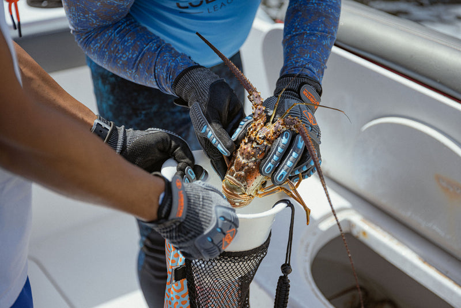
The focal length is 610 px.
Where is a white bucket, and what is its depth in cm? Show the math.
Location: (246, 215)
Endpoints: (172, 158), (269, 232)
Apparent size = √((269 - 172)² + (232 - 158)²) = 122 px
Actual size ≈ 22.4 cm
Depth = focal length · actual size / apparent size = 610 · 22.4 / 122 = 112.0 cm
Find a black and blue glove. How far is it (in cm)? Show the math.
Location: (210, 112)
Endpoints: (194, 67), (226, 171)
Apparent size = √((226 - 194)² + (171 - 67)²) = 109 px
Actual size ≈ 21.5 cm
Depth = focal length · actual size / apparent size = 610 · 21.5 / 109 = 120.3 cm
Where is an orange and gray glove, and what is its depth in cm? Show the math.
Location: (195, 218)
Endpoints: (154, 173), (225, 247)
Apparent size = √((225 - 154)² + (247 - 173)²) = 103 px
Actual size ≈ 16.3 cm
Depth = focal length · actual size / apparent size = 610 · 16.3 / 103 = 96.5 cm
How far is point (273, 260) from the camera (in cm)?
157.3
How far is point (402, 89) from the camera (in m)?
1.558
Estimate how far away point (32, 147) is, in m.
0.816
